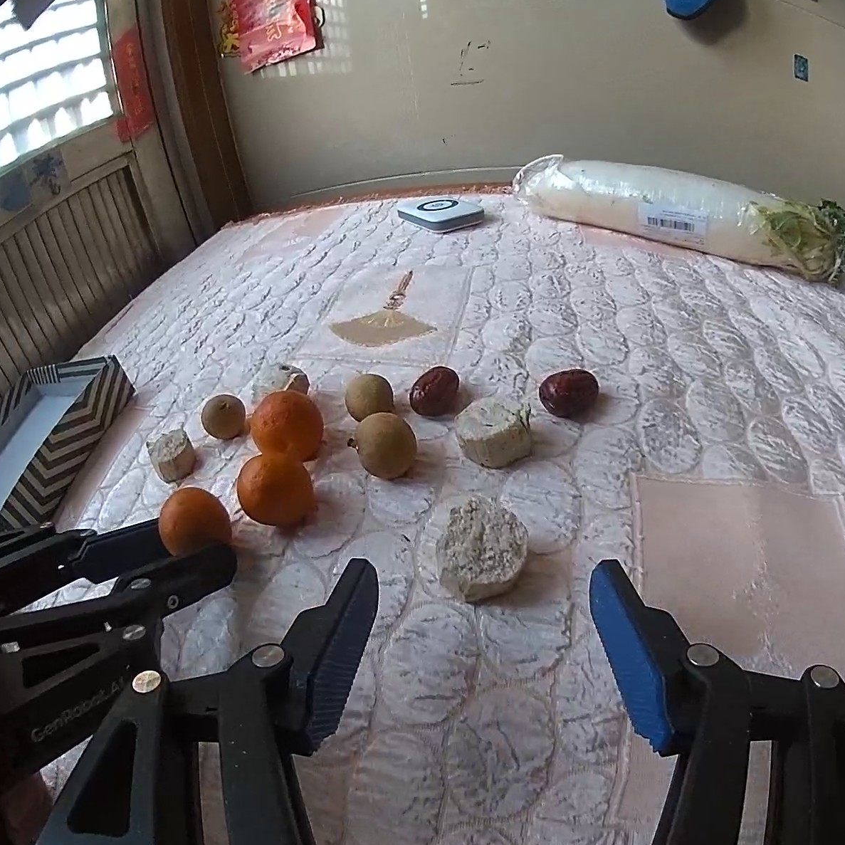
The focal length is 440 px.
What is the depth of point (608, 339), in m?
0.239
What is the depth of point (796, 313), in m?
0.242
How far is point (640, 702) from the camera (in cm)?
7.3
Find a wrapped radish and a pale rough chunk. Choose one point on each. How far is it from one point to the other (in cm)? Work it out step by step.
Wrapped radish: at (673, 213), depth ~ 29.6 cm
Pale rough chunk: at (481, 548), depth ~ 13.8 cm
Gap across the image ~ 28.3 cm
Depth gap = 29.6 - 13.8 = 15.8 cm
Straight-line distance = sqrt(gap across the image**2 + depth gap**2) = sqrt(28.3**2 + 15.8**2) = 32.4 cm
